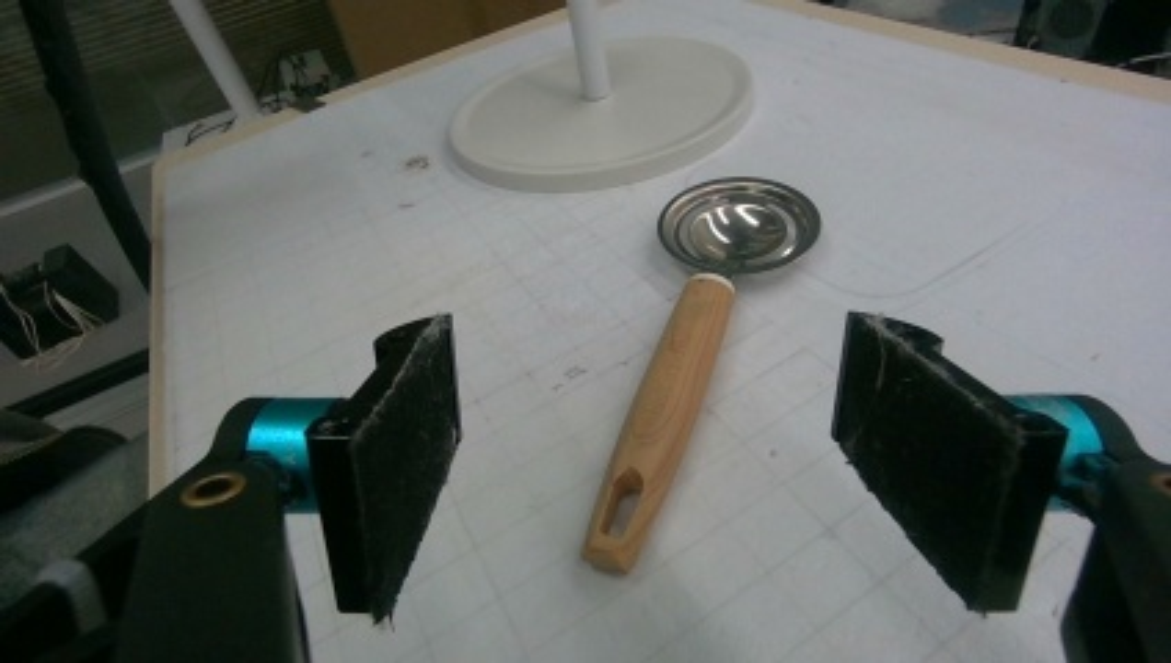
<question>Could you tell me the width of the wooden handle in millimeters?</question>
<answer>20 mm</answer>
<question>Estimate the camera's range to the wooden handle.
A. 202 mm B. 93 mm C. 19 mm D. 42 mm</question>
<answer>A</answer>
